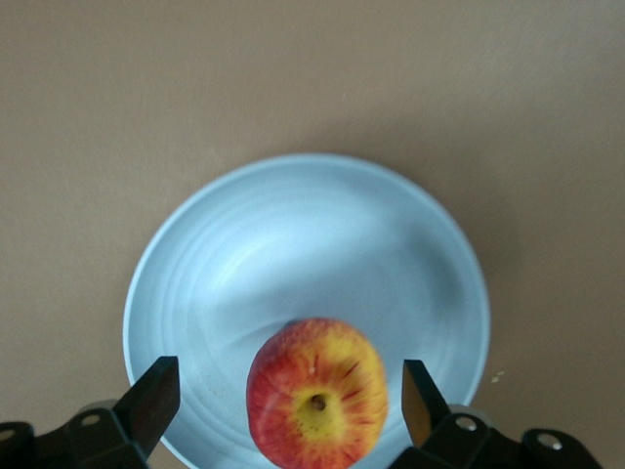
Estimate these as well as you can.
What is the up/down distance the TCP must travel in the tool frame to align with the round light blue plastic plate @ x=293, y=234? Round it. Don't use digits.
two inches up
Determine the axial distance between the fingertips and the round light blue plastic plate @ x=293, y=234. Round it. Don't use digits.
two inches
